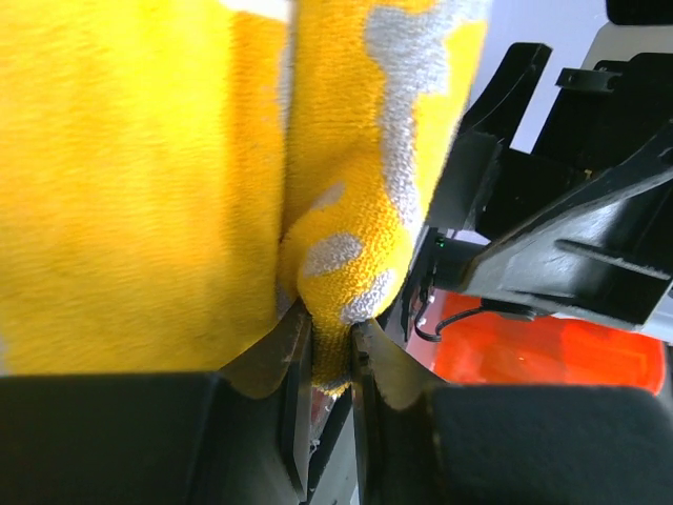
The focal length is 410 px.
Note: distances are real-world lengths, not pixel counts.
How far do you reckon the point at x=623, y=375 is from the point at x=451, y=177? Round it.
About 26 inches, straight-line.
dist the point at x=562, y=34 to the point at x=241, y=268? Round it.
24 inches or so.
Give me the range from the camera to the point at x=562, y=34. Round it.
Depth: 21 inches.
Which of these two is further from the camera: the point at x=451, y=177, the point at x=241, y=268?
That's the point at x=451, y=177.
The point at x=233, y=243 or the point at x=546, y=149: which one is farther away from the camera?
The point at x=546, y=149 is the farther one.
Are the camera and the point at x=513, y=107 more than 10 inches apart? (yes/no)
No
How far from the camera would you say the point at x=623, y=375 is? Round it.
It's 26 inches away.
